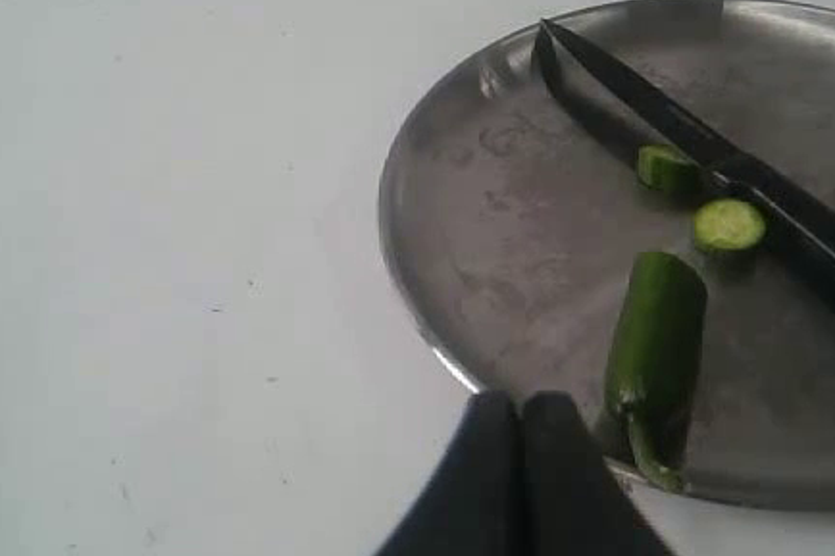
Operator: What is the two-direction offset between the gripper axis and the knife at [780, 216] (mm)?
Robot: right 92 mm, down 45 mm
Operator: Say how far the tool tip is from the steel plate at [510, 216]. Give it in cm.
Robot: roughly 22.3 cm
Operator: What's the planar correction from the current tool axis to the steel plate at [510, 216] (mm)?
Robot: left 1 mm, down 50 mm
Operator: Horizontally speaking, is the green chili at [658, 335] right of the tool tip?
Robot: yes
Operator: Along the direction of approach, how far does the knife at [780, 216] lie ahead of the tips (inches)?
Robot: roughly 8.0 in
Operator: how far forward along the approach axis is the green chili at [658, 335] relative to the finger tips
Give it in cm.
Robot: roughly 14.5 cm
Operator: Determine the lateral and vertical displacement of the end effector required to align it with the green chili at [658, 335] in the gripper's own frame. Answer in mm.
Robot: right 43 mm, down 60 mm
